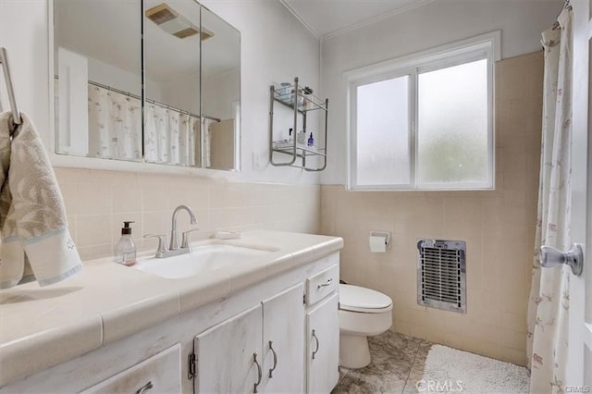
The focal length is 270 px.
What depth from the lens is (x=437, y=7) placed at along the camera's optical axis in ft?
6.59

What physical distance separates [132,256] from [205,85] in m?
0.95

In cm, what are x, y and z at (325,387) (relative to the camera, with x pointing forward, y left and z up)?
(138, -15, -96)

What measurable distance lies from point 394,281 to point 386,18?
210cm

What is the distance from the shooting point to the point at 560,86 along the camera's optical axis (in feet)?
4.33

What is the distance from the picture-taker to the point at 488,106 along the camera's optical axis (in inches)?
74.8

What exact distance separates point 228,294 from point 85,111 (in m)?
0.87

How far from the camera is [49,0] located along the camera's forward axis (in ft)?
3.06

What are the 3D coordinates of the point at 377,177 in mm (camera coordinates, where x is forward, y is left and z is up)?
(2365, -707, 172)

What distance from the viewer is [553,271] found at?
52.5 inches

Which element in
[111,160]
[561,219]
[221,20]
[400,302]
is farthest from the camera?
[400,302]

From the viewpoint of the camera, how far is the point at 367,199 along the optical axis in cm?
229

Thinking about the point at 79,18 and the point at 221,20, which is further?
the point at 221,20

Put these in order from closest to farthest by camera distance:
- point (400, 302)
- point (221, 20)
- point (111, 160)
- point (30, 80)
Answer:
point (30, 80) < point (111, 160) < point (221, 20) < point (400, 302)

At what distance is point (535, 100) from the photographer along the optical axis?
5.57ft

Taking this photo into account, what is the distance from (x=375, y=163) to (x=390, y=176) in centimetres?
18

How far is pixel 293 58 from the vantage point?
2164 millimetres

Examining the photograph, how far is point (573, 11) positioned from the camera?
0.71m

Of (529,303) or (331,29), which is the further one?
(331,29)

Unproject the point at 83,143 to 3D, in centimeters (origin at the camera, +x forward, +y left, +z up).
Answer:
(101, 78, 20)

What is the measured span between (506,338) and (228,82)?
7.84 ft

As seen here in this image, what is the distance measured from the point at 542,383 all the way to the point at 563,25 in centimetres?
178

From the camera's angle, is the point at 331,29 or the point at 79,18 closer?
the point at 79,18
